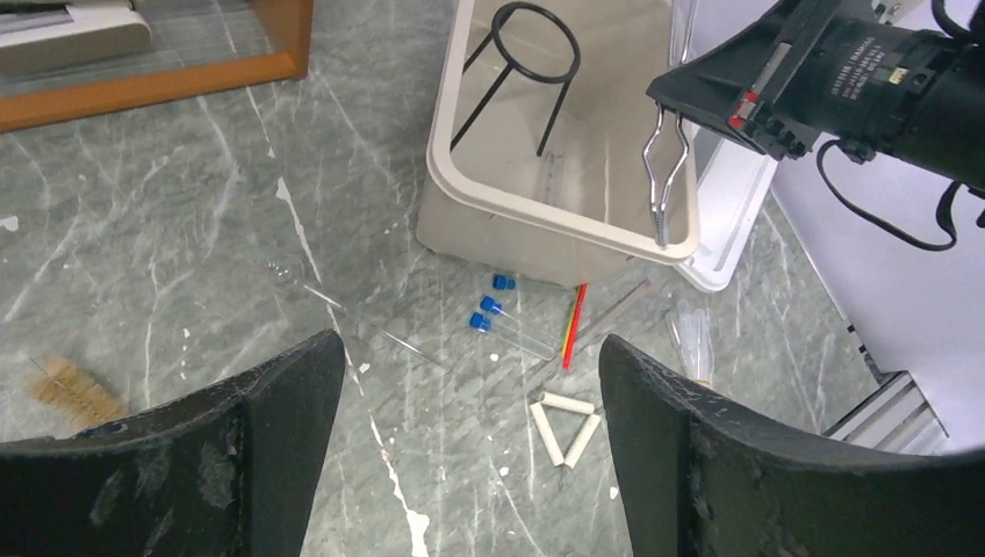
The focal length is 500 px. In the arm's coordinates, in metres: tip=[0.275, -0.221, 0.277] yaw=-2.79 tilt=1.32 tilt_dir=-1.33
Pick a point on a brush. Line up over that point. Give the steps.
Brush: at (66, 389)
Going straight down, the gripper lands at: (346, 436)
Gap right in the image ≈ -0.173 m
Gap up in the image ≈ 0.017 m
Image right, in the arm's axes = (cos(yaw), sin(yaw)) = (cos(-2.79), sin(-2.79)) = (-0.939, -0.344)
Image up, in the arm's axes = (-sin(yaw), cos(yaw)) = (0.344, -0.939)
Move = gap right * image right + gap up * image up = -0.173 * (-0.939, -0.344) + 0.017 * (0.344, -0.939) = (0.168, 0.044) m
New position = tip + move = (0.275, -0.221) + (0.168, 0.044) = (0.443, -0.177) m
Length of the move = sqrt(0.168^2 + 0.044^2) = 0.174 m
Lined up to begin with (within 0.02 m)? 0.174 >= 0.02, so no
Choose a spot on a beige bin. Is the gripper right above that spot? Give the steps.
Beige bin: at (545, 217)
Going straight down, the gripper lands at: (346, 436)
Gap right in the image ≈ 0.093 m
Gap up in the image ≈ 0.130 m
Image right, in the arm's axes = (cos(yaw), sin(yaw)) = (cos(-2.79), sin(-2.79)) = (-0.939, -0.344)
Image up, in the arm's axes = (-sin(yaw), cos(yaw)) = (0.344, -0.939)
Move = gap right * image right + gap up * image up = 0.093 * (-0.939, -0.344) + 0.130 * (0.344, -0.939) = (-0.043, -0.154) m
New position = tip + move = (0.275, -0.221) + (-0.043, -0.154) = (0.232, -0.375) m
Length of the move = sqrt((-0.043)^2 + (-0.154)^2) = 0.160 m
Lined up (within 0.02 m)? 0.160 >= 0.02, so no
